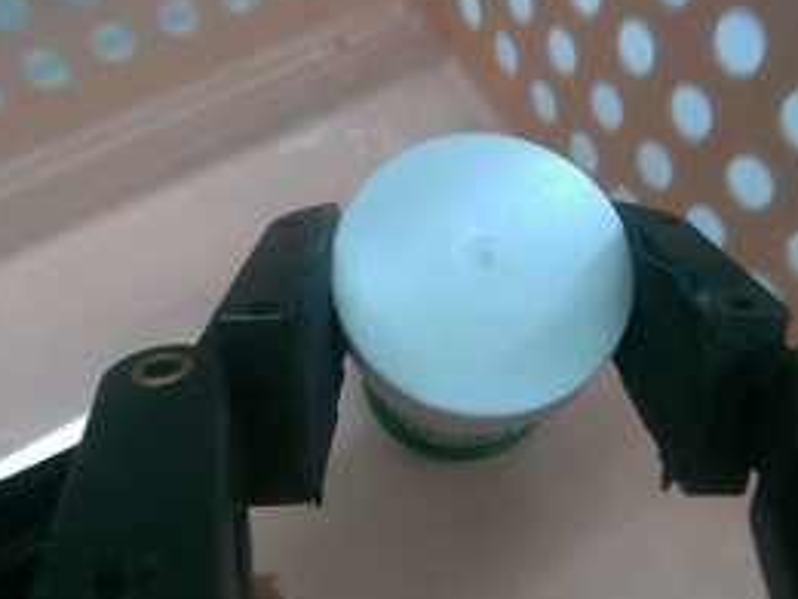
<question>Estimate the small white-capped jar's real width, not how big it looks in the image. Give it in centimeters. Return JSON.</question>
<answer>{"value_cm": 3.9}</answer>
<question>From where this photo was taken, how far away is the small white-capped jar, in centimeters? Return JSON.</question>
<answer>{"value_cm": 8.0}</answer>
